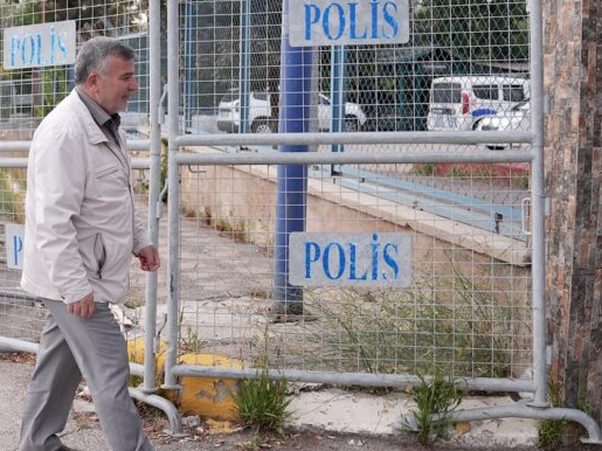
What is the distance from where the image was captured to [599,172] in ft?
15.1

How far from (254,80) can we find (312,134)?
1654 mm

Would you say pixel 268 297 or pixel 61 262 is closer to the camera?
pixel 61 262

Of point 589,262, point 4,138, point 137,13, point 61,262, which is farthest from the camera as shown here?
point 4,138

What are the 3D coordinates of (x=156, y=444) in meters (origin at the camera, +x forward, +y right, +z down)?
(4.72, -0.74, 1.12)

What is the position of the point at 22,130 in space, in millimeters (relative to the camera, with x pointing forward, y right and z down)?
(6641, -2007, -687)

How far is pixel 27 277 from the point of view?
4.07m

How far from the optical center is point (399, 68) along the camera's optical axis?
17.9ft

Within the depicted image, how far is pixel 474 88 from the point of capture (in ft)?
16.8

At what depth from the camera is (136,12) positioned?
5578 mm

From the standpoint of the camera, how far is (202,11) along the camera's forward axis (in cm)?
786

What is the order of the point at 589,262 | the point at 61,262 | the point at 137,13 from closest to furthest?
the point at 61,262
the point at 589,262
the point at 137,13

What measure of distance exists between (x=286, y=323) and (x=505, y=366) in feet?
4.33

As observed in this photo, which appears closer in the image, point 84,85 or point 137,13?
point 84,85

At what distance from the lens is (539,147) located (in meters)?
4.54

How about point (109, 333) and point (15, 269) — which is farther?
point (15, 269)

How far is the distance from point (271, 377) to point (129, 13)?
2.44 m

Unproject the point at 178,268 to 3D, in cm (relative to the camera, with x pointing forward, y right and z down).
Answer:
(490, -65, 23)

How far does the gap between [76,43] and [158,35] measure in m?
1.02

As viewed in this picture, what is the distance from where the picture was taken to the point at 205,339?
5914mm

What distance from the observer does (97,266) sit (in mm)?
3981

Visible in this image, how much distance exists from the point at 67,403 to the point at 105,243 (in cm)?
91

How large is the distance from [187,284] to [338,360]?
2.77 meters
